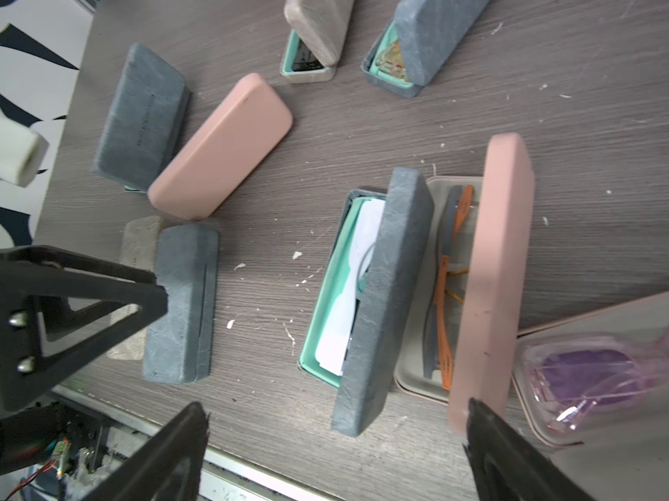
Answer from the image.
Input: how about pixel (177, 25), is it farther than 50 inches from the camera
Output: no
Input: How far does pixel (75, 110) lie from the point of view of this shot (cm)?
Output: 58.5 centimetres
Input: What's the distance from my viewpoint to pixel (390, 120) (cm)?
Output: 27.5 centimetres
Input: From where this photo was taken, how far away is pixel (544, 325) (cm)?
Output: 19.2 centimetres
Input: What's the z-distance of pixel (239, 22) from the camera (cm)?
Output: 40.2 centimetres
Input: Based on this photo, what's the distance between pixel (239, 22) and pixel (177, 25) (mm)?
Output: 146 millimetres
